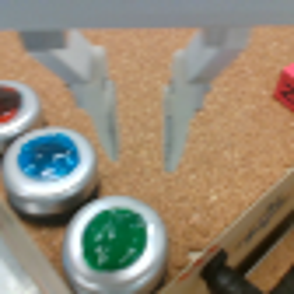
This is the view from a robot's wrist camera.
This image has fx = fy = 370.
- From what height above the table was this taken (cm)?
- The lens's height over the table is 25.4 centimeters.
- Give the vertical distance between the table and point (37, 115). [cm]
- Point (37, 115) is 3.3 centimeters above the table.
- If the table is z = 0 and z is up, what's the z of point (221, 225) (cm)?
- Relative to the table, the height of point (221, 225) is 0.0 centimeters.
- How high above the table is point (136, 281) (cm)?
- Relative to the table, the height of point (136, 281) is 3.2 centimeters.
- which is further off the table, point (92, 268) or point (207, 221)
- Of point (92, 268) and point (207, 221), point (92, 268) is higher.
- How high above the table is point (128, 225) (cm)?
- Relative to the table, the height of point (128, 225) is 4.3 centimeters.
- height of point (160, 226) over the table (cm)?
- Relative to the table, the height of point (160, 226) is 3.4 centimeters.
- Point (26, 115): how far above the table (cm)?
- Point (26, 115) is 3.7 centimeters above the table.
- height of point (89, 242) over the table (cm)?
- Measured up from the table, point (89, 242) is at 4.1 centimeters.
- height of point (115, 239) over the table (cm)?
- Relative to the table, the height of point (115, 239) is 4.3 centimeters.
